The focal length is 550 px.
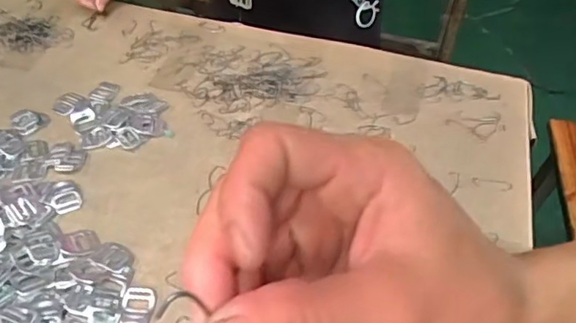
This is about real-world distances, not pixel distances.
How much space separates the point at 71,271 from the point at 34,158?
6.68 inches

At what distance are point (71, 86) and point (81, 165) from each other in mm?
148

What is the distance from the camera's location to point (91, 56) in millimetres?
741

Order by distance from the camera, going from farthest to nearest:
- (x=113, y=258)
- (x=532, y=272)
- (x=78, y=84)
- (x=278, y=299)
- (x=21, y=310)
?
1. (x=78, y=84)
2. (x=113, y=258)
3. (x=21, y=310)
4. (x=532, y=272)
5. (x=278, y=299)

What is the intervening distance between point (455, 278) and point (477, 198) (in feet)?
1.58

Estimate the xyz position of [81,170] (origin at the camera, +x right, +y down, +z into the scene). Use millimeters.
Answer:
(-233, 10, 614)

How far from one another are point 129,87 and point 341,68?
0.29 meters

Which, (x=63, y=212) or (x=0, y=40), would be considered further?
(x=0, y=40)

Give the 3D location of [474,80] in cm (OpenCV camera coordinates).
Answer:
(25.3, -11.0, 76.3)

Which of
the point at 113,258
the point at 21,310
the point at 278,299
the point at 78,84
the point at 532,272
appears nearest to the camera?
the point at 278,299

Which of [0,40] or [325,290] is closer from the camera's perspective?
[325,290]

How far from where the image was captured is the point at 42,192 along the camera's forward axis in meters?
0.59

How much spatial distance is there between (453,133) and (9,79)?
1.904 feet

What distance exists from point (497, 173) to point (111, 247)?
435 mm

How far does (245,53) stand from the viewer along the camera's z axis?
0.77m

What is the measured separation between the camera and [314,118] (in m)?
0.70

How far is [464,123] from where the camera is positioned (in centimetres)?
71.0

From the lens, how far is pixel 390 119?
70.5 cm

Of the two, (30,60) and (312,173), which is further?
(30,60)

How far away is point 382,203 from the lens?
0.17 meters

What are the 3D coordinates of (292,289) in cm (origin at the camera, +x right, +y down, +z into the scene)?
(0.1, 3.6, 15.6)

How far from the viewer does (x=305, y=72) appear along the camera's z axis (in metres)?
0.76

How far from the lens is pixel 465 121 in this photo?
714mm
